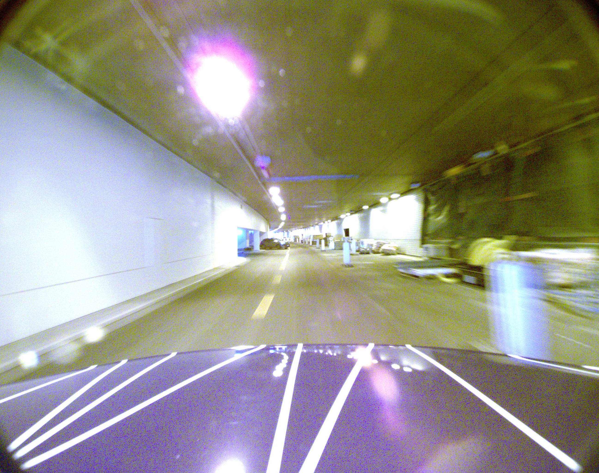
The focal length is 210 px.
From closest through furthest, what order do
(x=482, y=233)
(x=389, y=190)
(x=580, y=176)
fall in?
1. (x=580, y=176)
2. (x=482, y=233)
3. (x=389, y=190)

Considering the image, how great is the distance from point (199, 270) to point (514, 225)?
1182 cm

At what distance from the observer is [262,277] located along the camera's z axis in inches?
347

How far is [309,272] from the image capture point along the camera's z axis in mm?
9621

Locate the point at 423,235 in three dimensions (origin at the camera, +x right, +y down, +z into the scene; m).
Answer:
(7.29, -0.22, 12.48)

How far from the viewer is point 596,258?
524 centimetres

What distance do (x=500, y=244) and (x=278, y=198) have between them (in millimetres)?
11460

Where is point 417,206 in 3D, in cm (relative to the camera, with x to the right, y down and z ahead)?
(737, -202, 1327)

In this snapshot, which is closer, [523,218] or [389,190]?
[523,218]

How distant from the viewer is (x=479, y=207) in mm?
8651

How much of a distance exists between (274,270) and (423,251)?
312 inches

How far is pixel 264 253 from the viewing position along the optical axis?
21.8 m

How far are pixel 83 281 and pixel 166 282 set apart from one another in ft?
8.22

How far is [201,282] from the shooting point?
25.5ft

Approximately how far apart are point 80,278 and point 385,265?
11185 millimetres

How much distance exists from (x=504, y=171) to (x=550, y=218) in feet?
7.41

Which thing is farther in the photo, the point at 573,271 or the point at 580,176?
the point at 580,176

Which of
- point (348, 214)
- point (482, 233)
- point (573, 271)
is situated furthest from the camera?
point (348, 214)

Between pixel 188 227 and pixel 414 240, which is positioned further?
pixel 414 240

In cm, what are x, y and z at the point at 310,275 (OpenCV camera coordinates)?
(43, 157, 894)

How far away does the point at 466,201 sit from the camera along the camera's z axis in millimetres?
9369

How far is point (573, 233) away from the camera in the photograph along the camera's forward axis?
5.78m

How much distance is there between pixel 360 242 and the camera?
72.1ft
